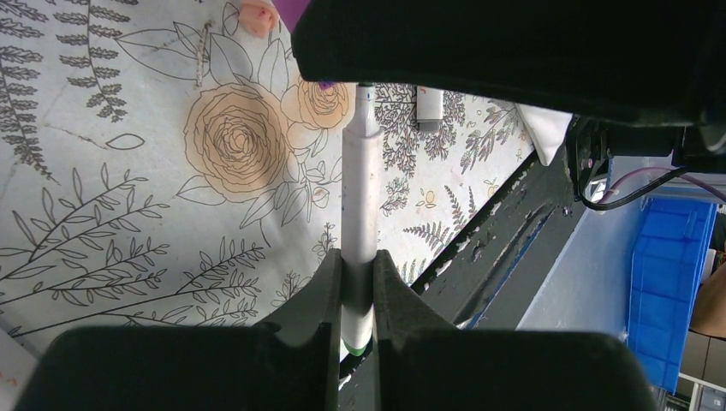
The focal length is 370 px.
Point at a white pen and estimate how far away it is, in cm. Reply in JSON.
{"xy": [361, 132], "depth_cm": 10.5}
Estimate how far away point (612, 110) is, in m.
0.061
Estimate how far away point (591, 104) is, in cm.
6.2
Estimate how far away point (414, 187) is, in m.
0.202
